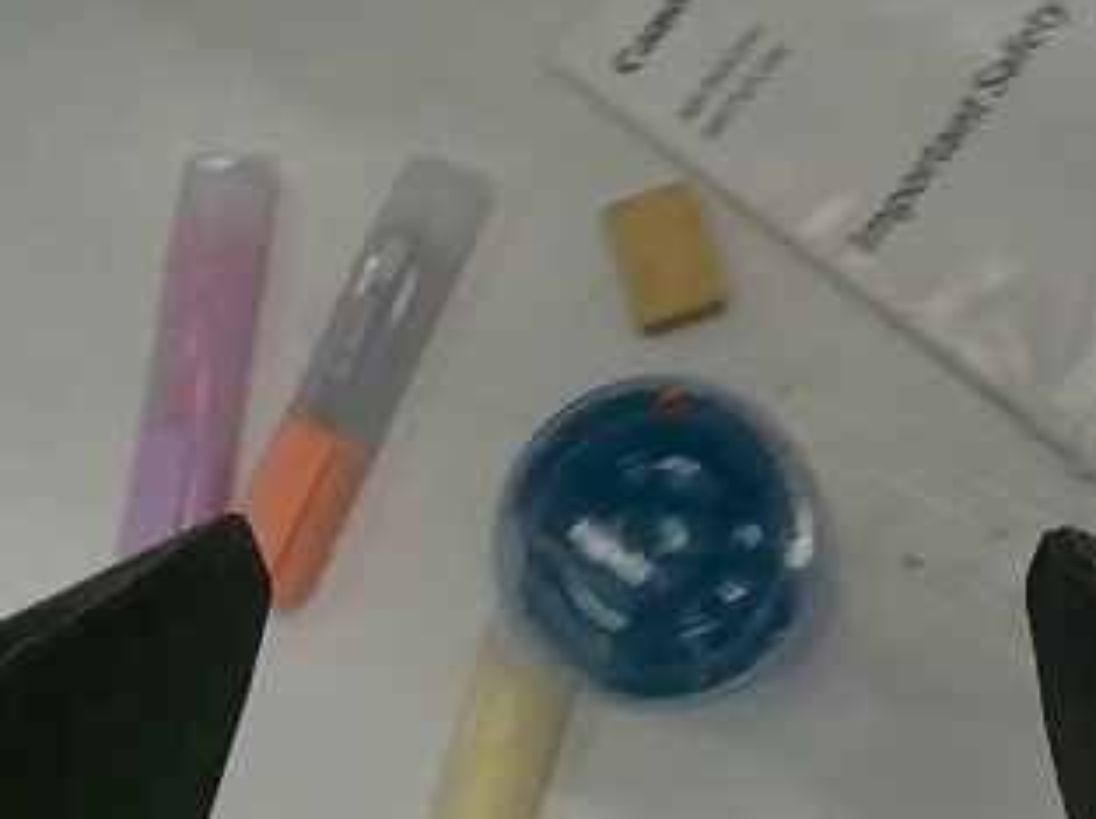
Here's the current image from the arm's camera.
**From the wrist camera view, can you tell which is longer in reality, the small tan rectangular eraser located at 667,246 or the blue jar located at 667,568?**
the blue jar

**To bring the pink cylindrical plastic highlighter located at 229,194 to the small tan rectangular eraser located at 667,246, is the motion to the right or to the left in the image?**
right

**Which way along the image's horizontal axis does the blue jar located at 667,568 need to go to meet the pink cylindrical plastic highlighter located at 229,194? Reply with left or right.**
left

